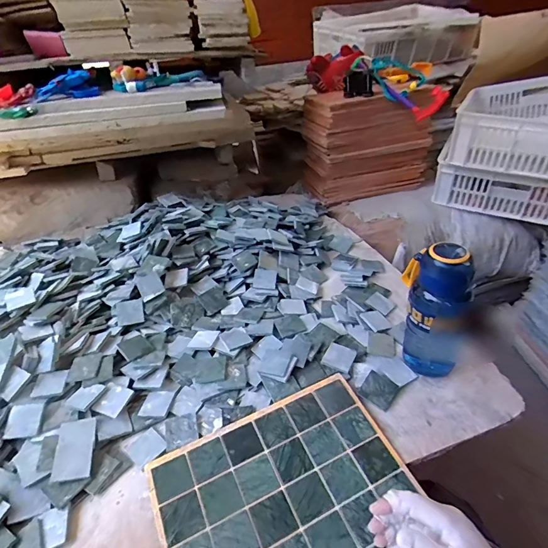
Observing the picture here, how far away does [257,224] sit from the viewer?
0.912 meters

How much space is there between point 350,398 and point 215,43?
0.918 metres

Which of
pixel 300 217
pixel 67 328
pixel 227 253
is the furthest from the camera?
pixel 300 217

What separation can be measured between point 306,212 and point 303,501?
785mm

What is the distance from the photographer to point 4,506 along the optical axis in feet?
1.608

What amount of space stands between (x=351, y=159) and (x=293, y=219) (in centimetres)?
38.9

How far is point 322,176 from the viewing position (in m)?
1.270

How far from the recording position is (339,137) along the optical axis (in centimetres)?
118.3

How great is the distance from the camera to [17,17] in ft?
2.951

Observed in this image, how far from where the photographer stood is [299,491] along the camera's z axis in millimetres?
483

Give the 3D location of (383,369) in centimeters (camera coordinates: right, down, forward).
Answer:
(18.2, 15.9, 61.4)

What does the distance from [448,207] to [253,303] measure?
0.898 meters

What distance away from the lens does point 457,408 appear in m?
0.567

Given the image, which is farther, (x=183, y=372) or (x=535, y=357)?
(x=535, y=357)

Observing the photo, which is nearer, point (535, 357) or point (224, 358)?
point (224, 358)

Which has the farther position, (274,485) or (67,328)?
(67,328)

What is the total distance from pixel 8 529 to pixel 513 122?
4.477 feet

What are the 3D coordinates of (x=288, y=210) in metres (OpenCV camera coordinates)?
(0.043, -0.194, 1.128)

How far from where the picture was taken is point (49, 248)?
948mm

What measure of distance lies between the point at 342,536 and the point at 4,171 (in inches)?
46.00

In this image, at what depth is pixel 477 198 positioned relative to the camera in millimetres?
1209

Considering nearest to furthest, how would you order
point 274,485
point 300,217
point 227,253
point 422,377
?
point 274,485 → point 422,377 → point 227,253 → point 300,217

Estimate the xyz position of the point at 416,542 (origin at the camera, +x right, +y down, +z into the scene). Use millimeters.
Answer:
(127, 238, 326)
